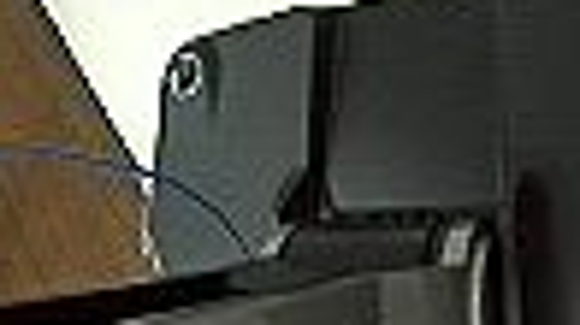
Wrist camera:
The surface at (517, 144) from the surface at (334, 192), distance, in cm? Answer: I'd say 19.4 cm.
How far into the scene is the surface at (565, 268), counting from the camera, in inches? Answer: 14.7 in from the camera.
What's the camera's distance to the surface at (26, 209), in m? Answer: That's 1.251 m.
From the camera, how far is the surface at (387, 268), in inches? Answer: Roughly 13.4 in from the viewpoint.
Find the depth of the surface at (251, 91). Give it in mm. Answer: 595 mm, roughly.
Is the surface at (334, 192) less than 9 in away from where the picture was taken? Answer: nope
